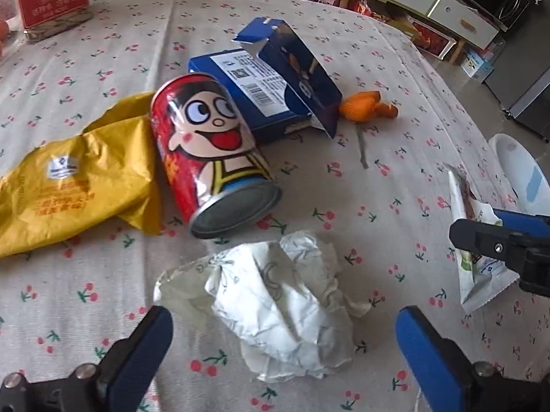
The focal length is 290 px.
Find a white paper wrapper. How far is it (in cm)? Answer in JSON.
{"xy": [275, 294], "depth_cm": 10.9}
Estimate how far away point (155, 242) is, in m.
0.146
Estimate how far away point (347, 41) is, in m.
0.305
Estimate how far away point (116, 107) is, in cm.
14.9
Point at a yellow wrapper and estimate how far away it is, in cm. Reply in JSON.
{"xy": [91, 177], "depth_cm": 13.9}
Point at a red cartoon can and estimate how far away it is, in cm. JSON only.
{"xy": [220, 179], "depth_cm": 12.3}
